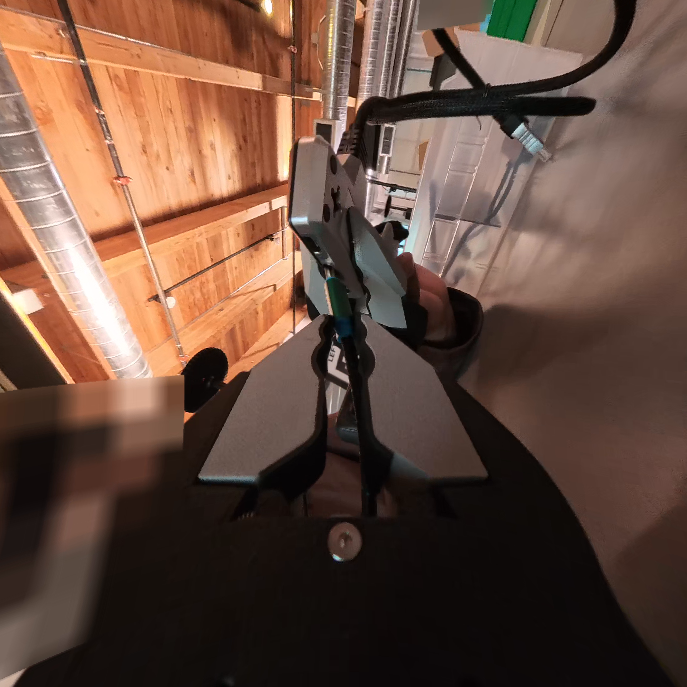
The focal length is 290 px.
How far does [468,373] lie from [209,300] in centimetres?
408.5

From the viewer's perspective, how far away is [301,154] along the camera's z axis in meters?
0.118

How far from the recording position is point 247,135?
3.635 metres

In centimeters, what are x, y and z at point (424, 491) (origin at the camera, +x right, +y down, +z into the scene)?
(1.8, 3.2, 6.3)

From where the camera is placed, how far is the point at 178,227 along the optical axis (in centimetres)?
280.5

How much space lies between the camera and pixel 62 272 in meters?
1.580

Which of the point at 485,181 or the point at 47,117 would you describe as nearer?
the point at 485,181

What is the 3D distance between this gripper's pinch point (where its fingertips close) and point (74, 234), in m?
2.063

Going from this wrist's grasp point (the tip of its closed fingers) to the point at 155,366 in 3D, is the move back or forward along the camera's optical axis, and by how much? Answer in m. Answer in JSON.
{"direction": "forward", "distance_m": 2.929}

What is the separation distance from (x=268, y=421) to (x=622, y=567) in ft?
0.323

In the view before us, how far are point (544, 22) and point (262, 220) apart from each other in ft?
14.659

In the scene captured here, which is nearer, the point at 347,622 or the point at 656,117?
the point at 347,622

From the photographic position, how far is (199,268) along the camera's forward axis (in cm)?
352.1

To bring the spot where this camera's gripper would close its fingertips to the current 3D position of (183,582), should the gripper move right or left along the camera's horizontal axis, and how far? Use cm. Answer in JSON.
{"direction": "left", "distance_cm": 2.4}

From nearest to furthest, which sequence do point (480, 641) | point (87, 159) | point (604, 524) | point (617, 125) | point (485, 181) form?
point (480, 641)
point (604, 524)
point (617, 125)
point (485, 181)
point (87, 159)

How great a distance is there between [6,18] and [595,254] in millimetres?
2639

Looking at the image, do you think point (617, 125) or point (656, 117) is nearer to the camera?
point (656, 117)

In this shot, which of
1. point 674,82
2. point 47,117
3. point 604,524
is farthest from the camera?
point 47,117

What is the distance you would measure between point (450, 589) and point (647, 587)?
2.40 inches

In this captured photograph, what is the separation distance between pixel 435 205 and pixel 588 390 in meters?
0.268

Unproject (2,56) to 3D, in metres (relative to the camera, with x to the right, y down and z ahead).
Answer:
(-1.356, -1.141, 1.147)

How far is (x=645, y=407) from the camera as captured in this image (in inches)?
3.18

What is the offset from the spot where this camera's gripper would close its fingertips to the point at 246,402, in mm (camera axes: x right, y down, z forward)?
(-27, 31, -70)

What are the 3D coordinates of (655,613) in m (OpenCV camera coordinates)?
(0.068, 0.059, 0.063)

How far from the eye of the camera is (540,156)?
259 mm

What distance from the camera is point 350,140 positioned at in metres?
0.163

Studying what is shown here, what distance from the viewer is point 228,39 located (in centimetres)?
299.8
